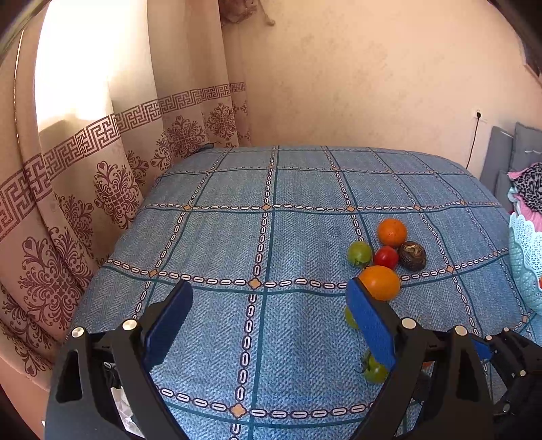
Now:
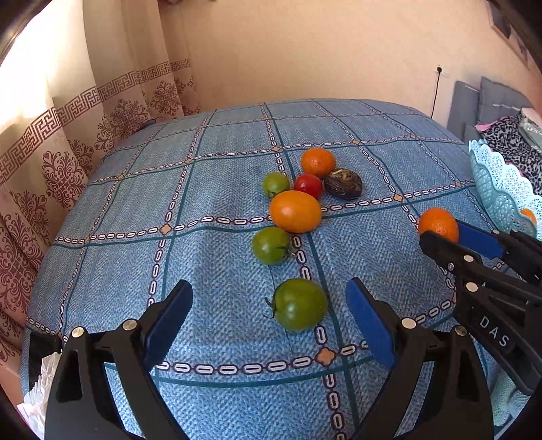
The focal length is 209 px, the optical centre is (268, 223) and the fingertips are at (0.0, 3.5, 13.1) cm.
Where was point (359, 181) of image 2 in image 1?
[425, 255]
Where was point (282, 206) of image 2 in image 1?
[371, 279]
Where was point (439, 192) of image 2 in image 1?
[480, 263]
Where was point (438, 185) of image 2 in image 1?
[479, 256]
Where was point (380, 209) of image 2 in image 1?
[437, 280]
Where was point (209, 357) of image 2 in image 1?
[304, 405]
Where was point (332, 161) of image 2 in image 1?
[405, 234]
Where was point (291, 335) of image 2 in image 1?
[370, 385]
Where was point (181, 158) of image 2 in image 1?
[258, 203]
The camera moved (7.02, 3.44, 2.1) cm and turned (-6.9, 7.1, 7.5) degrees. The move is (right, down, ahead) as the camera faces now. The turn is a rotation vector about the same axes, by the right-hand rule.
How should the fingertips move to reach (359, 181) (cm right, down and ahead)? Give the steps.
Same point in image 1: (425, 255)
Lens distortion: too large to triangulate
Estimated depth ≈ 20.1 cm
Right of the camera ≈ 9.5 cm
Down from the camera ≈ -4.4 cm
Offset = (right, down, depth) - fingertips = (9.5, -4.4, 20.1) - (0.0, 3.5, 13.1) = (9.5, -7.9, 7.0) cm
Between the fingers? no
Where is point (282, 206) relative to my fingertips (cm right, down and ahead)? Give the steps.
Same point in image 1: (371, 279)
Lens distortion: too large to triangulate
Estimated depth ≈ 16.8 cm
Right of the camera = (x - centre x) · depth / focal length = (282 - 268) · 16.8 / 209 = 1.1 cm
Down from the camera = (y - centre y) · depth / focal length = (206 - 223) · 16.8 / 209 = -1.4 cm
Offset = (right, down, depth) - fingertips = (1.1, -1.4, 16.8) - (0.0, 3.5, 13.1) = (1.1, -4.9, 3.7) cm
Between the fingers? no
